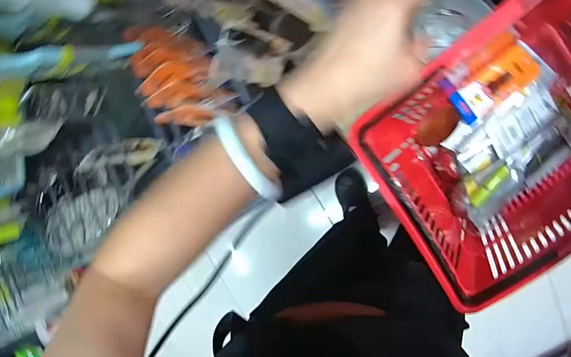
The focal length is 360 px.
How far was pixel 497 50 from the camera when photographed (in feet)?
1.79

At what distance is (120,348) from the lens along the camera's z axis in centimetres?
20.5

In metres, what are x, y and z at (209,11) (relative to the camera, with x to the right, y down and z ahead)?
(-0.119, -0.262, 0.512)

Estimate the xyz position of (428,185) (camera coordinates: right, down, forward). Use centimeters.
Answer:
(24.4, 1.3, 57.9)

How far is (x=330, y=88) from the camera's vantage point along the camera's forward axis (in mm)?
221

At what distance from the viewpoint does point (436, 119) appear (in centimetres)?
61.2

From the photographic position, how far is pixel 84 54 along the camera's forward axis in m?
0.33

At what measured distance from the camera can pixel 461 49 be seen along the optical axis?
395 millimetres

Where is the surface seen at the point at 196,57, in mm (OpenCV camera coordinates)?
(-142, -190, 533)

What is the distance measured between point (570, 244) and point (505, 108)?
26.8 cm

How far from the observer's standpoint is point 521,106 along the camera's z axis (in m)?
0.52

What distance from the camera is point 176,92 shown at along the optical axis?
48.5cm

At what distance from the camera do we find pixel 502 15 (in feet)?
1.18
